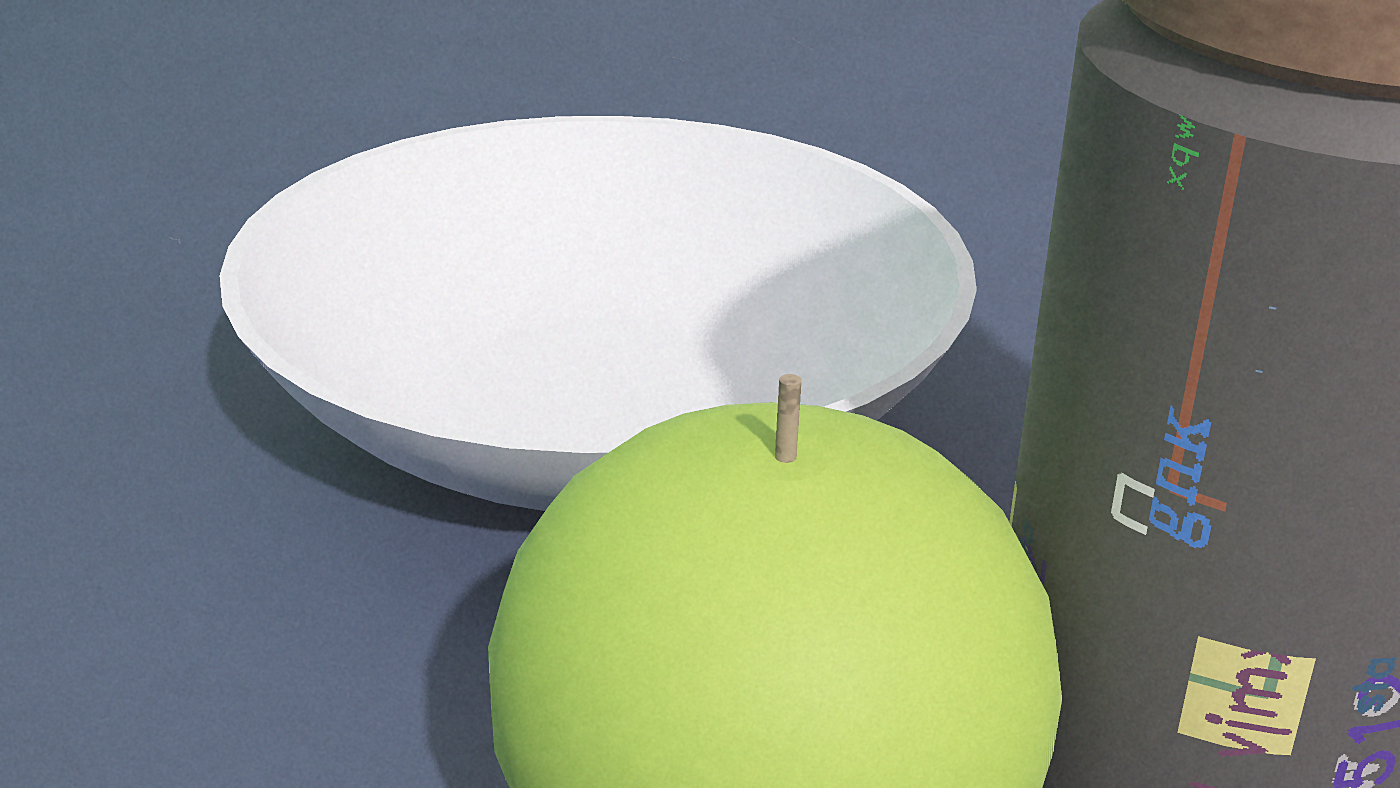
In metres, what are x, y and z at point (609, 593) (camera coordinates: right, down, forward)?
(-0.010, 0.022, 0.190)

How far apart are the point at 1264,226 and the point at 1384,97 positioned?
1.7 centimetres

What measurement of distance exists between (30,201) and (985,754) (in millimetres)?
297

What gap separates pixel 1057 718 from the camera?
0.206 metres

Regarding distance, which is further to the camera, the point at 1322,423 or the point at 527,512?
the point at 527,512

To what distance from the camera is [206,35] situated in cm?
50.6

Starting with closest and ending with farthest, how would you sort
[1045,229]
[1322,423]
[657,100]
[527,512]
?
[1322,423], [527,512], [1045,229], [657,100]

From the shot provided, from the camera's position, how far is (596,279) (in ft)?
1.188

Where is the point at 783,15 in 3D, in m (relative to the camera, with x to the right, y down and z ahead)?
(0.026, -0.116, 0.536)

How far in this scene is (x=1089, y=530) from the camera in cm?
20.9

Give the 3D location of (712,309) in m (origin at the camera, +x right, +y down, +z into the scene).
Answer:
(0.003, -0.017, 0.356)

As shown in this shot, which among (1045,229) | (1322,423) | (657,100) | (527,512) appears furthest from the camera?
(657,100)

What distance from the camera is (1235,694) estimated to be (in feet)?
0.674

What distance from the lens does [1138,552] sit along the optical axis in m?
0.204

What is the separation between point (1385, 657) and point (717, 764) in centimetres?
8.0

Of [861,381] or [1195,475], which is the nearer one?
[1195,475]

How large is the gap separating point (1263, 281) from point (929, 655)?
5.2cm

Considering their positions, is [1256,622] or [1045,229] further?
[1045,229]

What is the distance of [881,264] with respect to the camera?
13.30 inches

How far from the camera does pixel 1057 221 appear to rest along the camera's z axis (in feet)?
0.684

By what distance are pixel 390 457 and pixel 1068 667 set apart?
113mm

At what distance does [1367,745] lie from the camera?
8.20 inches

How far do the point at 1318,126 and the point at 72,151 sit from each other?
0.338 metres
